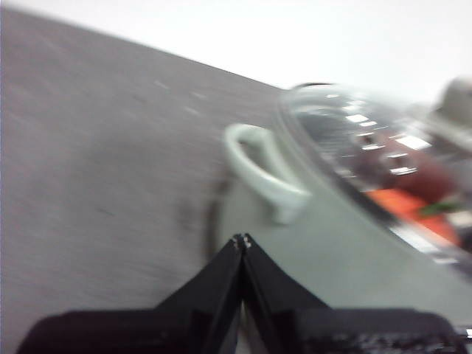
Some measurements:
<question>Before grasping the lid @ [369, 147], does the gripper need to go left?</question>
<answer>nope</answer>
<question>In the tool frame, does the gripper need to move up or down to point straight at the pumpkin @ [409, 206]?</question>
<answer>down</answer>
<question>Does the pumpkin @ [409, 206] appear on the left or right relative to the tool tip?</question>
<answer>right</answer>
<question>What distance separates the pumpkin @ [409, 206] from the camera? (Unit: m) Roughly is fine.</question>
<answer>about 0.27m</answer>
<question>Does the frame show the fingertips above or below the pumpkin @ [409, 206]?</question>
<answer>below</answer>
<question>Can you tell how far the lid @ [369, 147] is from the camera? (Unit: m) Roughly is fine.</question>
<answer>about 0.31m</answer>
